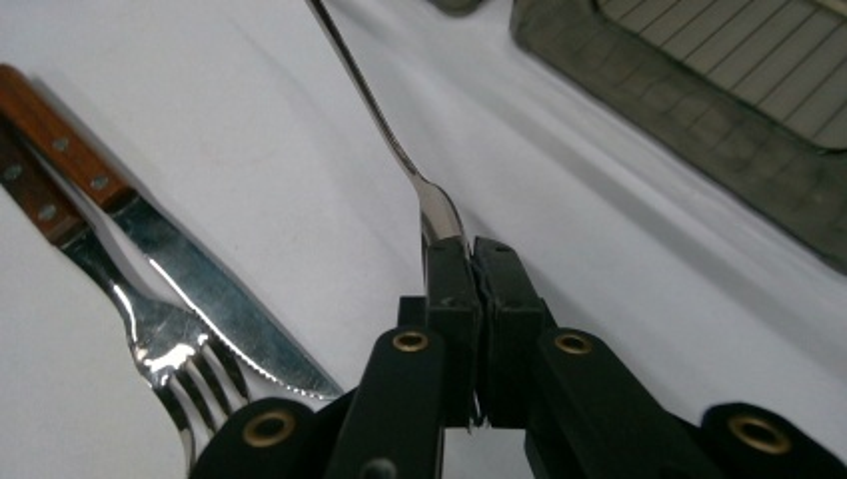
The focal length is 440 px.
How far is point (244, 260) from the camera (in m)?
0.148
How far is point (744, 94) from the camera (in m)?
0.157
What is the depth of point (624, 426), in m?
0.052
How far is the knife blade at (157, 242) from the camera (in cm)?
14.7
